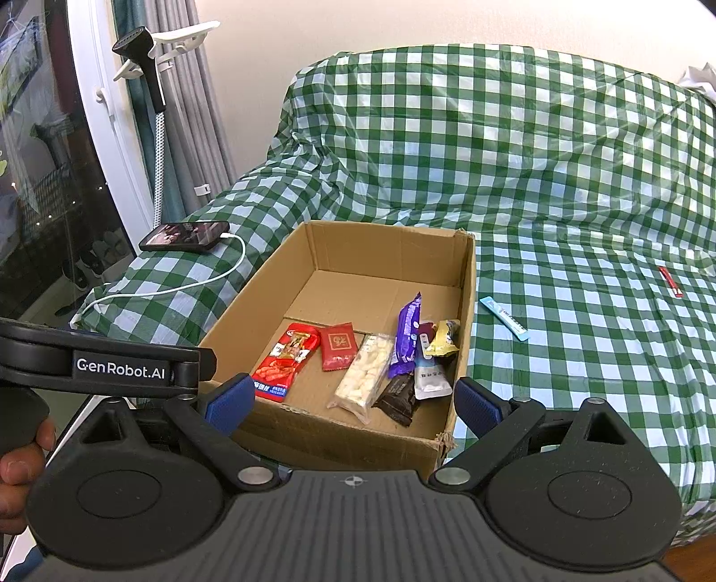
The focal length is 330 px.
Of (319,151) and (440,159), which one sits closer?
(440,159)

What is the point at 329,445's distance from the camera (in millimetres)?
291

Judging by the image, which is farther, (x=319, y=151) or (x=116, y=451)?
(x=319, y=151)

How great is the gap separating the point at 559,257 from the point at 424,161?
37.3 centimetres

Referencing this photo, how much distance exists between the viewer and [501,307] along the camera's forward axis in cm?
52.4

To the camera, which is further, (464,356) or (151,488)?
(464,356)

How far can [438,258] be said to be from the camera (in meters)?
0.514

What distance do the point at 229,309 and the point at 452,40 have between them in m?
0.826

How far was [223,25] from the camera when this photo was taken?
0.763m

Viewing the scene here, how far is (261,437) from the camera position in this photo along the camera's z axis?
337mm

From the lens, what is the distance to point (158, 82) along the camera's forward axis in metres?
0.615

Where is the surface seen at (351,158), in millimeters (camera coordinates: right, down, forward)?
(-7, -339, 759)

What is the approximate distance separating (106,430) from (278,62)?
1.094 metres

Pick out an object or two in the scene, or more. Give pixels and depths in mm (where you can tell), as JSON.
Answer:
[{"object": "phone", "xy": [186, 235], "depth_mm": 481}, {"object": "dark chocolate bar", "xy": [398, 399], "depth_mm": 366}, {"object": "purple wrapper", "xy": [407, 334], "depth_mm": 414}, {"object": "red stick", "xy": [669, 281]}, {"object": "red chilli-strip packet", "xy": [284, 358], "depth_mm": 426}, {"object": "yellow sweet", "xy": [443, 338], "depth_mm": 374}]

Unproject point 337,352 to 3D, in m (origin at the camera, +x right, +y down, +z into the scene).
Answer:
(-0.023, 0.070, 0.438)

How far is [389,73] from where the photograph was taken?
2.140ft

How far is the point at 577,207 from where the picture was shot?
24.49 inches

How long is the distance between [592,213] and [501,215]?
8.98 inches
